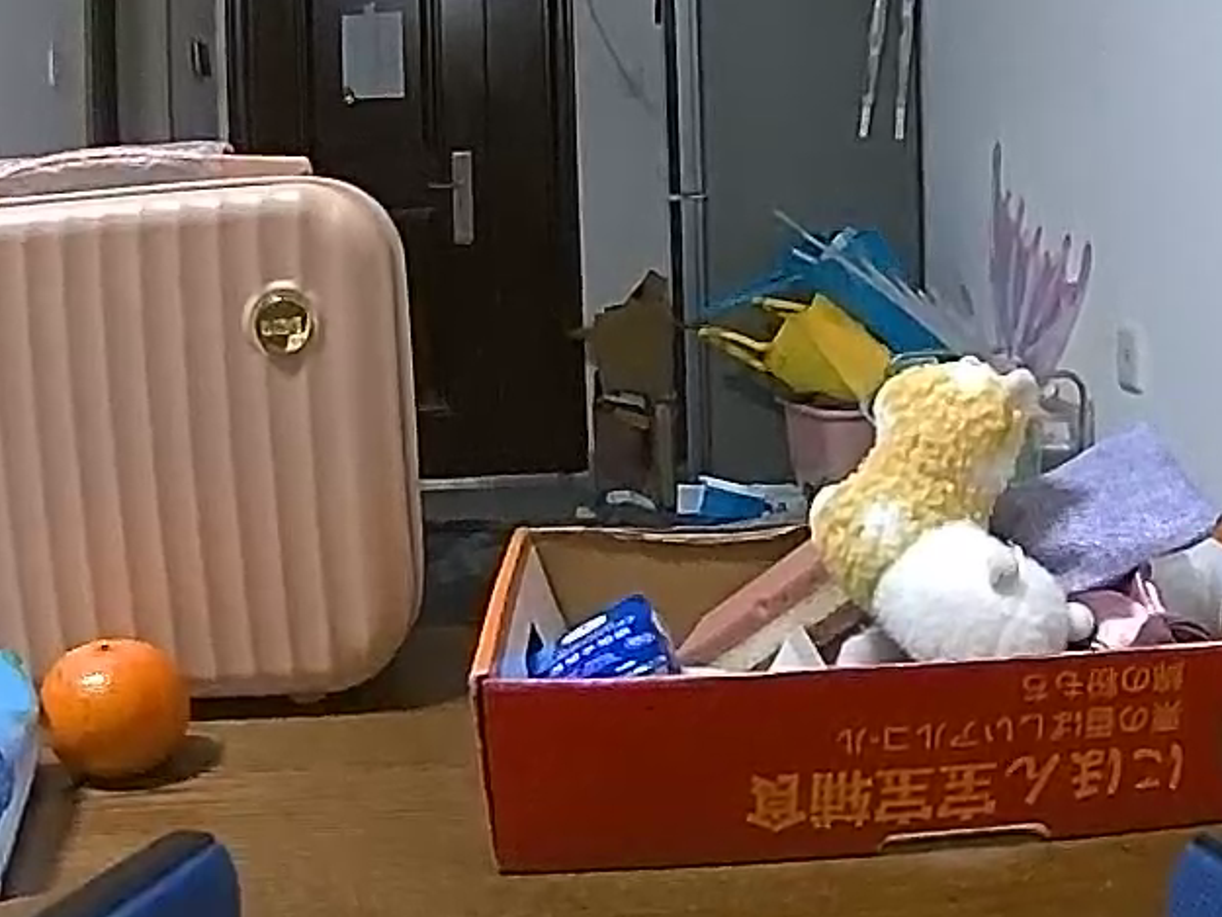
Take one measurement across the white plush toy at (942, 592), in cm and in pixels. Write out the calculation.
Actual size ≈ 6.9 cm
Edges: (873, 597), (1061, 586)
Size in the image = √((1061 - 873)² + (597 - 586)²) = 188 px
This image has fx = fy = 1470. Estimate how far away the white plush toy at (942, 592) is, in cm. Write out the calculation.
Depth = focal length × actual size / size in the image = 1470 × 6.9 / 188 = 54.0 cm
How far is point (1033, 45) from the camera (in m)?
2.420
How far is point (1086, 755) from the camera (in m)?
0.487
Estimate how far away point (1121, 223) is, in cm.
209.3
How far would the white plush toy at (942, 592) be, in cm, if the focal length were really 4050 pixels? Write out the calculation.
Depth = focal length × actual size / size in the image = 4050 × 6.9 / 188 = 148.6 cm
